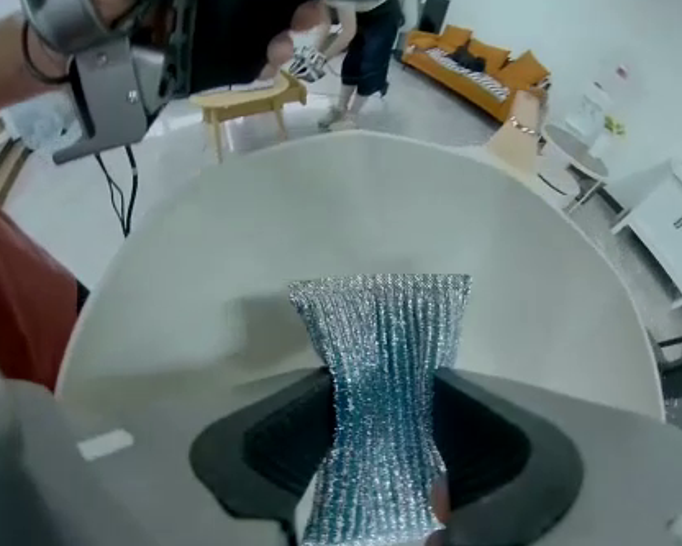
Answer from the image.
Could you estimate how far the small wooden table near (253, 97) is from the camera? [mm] About 968 mm.
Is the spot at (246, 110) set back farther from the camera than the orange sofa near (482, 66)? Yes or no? no
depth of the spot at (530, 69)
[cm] Looks like 150.7 cm.
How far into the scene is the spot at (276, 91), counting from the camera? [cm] I'd say 100.5 cm.
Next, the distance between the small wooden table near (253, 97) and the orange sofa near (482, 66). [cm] ~240.6 cm
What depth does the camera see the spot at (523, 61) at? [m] Estimated at 1.526 m.
